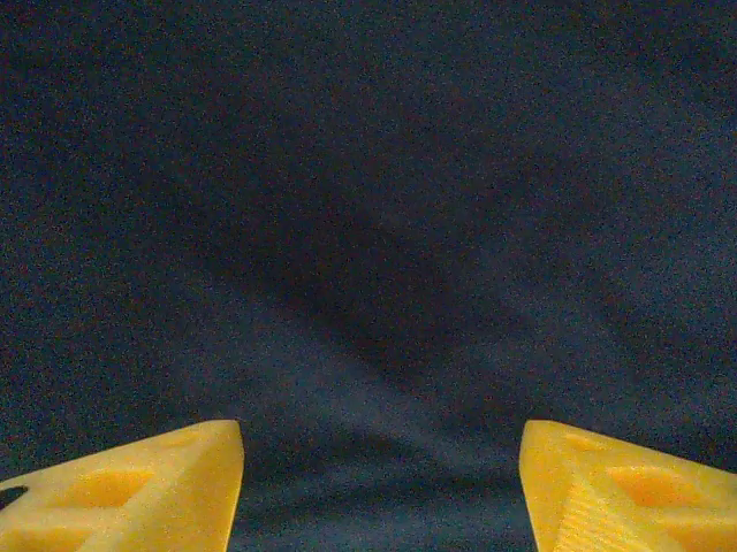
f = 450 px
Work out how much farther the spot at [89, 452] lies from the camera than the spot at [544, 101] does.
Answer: 0.9 inches
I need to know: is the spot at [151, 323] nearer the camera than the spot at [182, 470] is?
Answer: No
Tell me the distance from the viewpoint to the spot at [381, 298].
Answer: 5.3 inches
